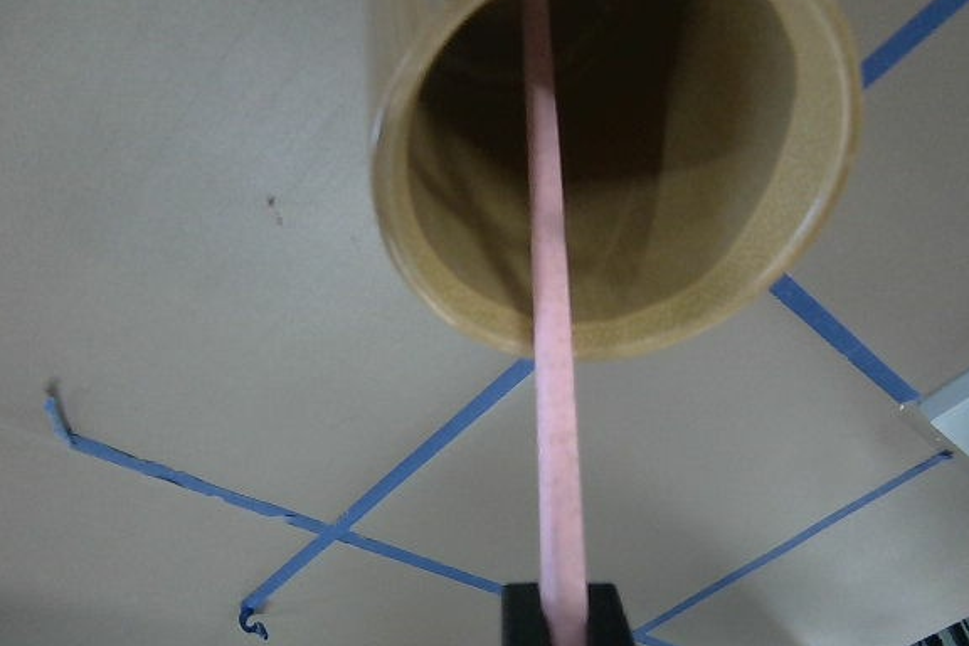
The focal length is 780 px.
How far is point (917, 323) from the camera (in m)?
0.358
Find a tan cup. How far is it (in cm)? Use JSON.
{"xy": [709, 73], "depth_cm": 16.9}
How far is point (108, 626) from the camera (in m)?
0.438
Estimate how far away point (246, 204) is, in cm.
26.6
